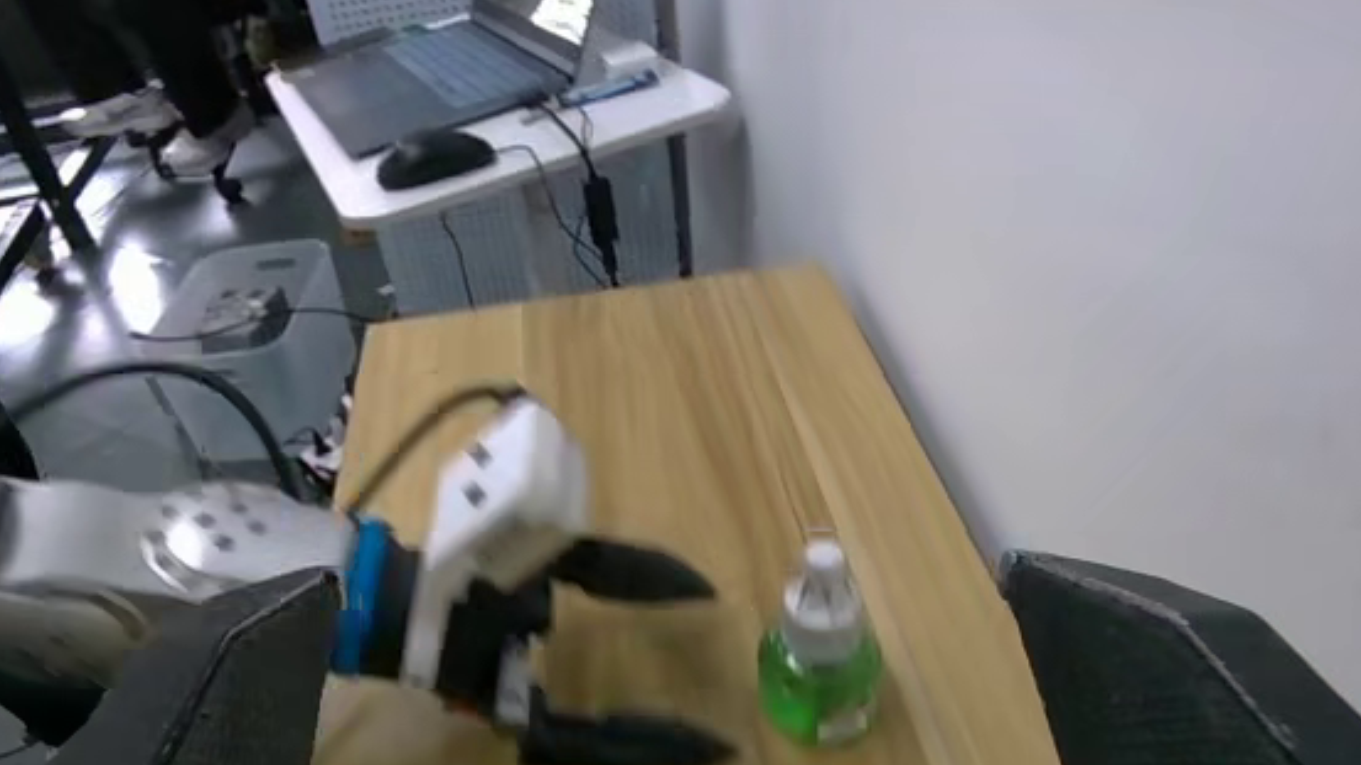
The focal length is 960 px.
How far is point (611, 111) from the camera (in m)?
0.95
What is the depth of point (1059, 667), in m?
0.10
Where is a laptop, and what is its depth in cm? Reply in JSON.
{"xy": [473, 50], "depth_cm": 110.7}
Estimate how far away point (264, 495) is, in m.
0.33
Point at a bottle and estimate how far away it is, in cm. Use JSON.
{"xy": [815, 655], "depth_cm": 32.7}
